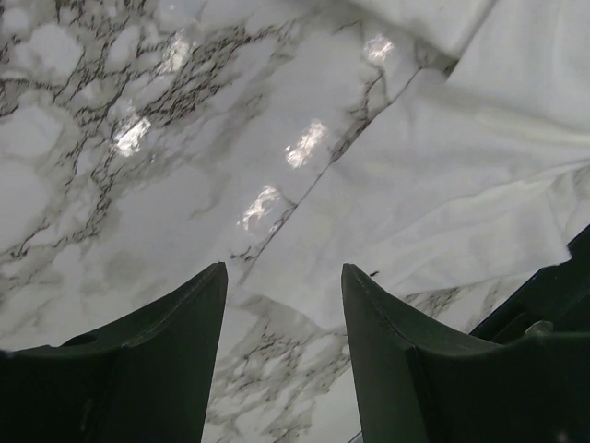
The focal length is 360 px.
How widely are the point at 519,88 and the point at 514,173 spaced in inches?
2.75

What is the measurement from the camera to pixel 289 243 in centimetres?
24.5

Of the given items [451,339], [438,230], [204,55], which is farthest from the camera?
[438,230]

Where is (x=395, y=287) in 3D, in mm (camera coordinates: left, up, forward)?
(-76, -48, 279)

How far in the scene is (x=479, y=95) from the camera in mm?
215

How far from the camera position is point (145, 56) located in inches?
7.15

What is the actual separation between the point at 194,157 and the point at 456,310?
0.802ft

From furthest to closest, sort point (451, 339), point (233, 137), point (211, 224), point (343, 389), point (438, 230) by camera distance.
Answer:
point (343, 389) > point (438, 230) > point (211, 224) > point (233, 137) > point (451, 339)

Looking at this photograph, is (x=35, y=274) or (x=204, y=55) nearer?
(x=204, y=55)

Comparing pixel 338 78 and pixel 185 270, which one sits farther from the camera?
pixel 185 270

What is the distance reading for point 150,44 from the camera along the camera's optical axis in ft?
0.59

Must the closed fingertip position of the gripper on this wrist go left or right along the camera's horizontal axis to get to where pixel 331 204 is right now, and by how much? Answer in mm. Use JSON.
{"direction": "right", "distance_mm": 29}

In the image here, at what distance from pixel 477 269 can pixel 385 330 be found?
0.784 feet

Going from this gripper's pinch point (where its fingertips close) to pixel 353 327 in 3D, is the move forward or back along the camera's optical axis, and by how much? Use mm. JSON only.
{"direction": "back", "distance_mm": 32}

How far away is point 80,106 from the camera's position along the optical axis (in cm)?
18.6

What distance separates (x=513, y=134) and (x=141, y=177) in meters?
0.23

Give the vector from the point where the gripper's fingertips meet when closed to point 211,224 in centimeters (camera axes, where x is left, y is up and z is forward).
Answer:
(4.8, 1.9, 7.9)

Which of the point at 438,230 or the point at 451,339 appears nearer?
the point at 451,339

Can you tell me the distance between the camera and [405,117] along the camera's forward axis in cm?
22.2

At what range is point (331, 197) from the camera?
0.24m

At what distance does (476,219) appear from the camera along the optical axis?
10.45 inches

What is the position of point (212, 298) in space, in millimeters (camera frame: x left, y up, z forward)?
(29, -25, 123)

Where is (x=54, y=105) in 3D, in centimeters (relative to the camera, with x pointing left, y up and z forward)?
(12.5, 6.2, 18.3)

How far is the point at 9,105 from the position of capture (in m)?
0.18

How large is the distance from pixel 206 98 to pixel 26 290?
0.541 feet

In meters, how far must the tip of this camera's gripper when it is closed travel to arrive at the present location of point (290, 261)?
0.10

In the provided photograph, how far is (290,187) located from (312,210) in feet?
0.07
